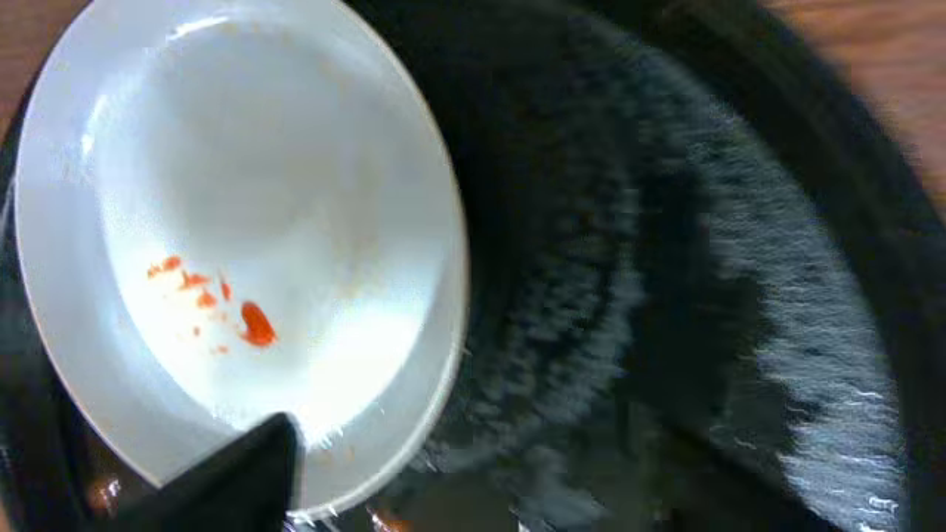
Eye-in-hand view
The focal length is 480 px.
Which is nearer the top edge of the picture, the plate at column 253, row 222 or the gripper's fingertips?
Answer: the plate at column 253, row 222
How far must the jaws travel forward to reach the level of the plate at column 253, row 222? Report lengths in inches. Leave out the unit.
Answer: 3.6
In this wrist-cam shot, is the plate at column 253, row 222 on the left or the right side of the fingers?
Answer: left
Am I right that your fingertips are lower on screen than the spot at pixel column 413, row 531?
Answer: no
